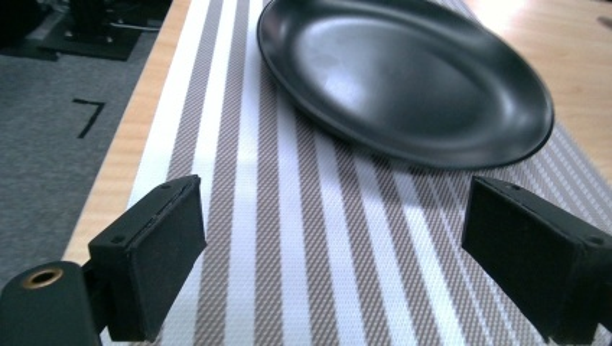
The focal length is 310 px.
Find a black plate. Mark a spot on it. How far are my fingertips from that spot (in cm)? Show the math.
Where the fingertips would meet: pixel (332, 193), depth ≈ 11.4 cm
Black plate: pixel (409, 81), depth ≈ 24.4 cm
Ahead = object depth - fingertip depth = 24.4 - 11.4 = 13.0 cm
Right of the fingertips ≈ 7.1 cm
Down from the fingertips ≈ -7.9 cm
Distance = √(ahead² + right² + down²) = √(13.0² + 7.1² + (-7.9)²) = 16.8 cm
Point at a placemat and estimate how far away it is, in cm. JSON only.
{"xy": [334, 264], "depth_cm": 14.6}
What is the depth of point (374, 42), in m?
0.271
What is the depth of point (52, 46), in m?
1.155
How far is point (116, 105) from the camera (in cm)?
105.4
